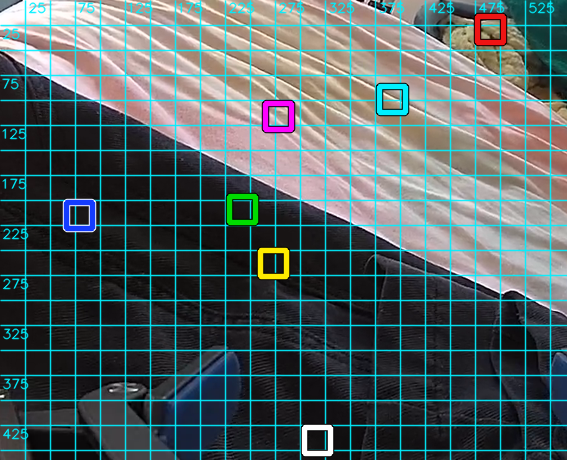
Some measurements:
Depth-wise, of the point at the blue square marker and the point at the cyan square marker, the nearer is the point at the blue square marker.
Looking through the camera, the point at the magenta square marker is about 478 millimeters away.
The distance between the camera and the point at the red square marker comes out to 1595 millimeters.
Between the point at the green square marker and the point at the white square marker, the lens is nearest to the point at the white square marker.
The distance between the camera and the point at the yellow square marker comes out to 269 millimeters.
